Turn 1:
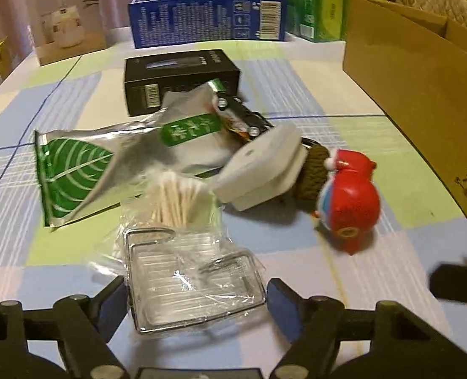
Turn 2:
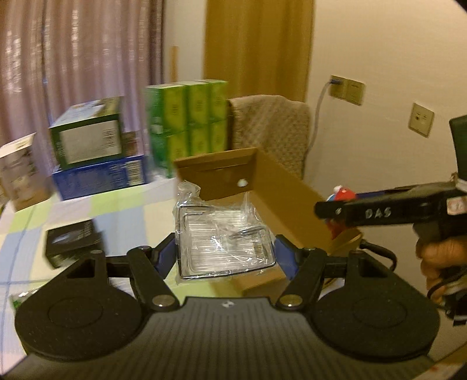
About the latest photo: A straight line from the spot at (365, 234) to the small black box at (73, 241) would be 0.993 meters long.
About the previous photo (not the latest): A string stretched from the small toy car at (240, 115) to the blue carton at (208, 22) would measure 0.331 meters.
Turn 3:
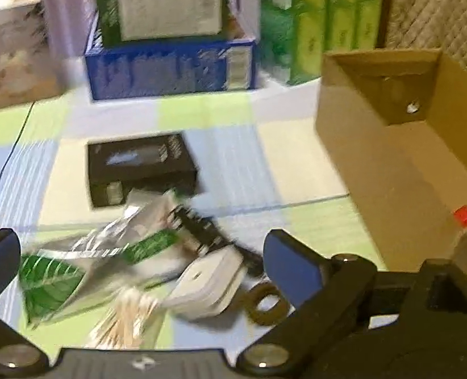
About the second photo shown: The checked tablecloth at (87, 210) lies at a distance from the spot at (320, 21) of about 1.121 meters.
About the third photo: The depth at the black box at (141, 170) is 0.481 meters.
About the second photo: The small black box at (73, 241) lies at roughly 0.342 meters from the camera.
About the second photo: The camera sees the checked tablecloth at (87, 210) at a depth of 0.481 meters.
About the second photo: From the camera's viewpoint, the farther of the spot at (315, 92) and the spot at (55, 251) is the spot at (315, 92).
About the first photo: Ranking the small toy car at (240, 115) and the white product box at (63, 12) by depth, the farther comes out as the white product box.
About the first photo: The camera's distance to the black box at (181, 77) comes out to 0.325 meters.
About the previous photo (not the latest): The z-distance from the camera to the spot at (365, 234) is 0.775 meters.
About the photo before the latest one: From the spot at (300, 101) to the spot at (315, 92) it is 0.084 meters.
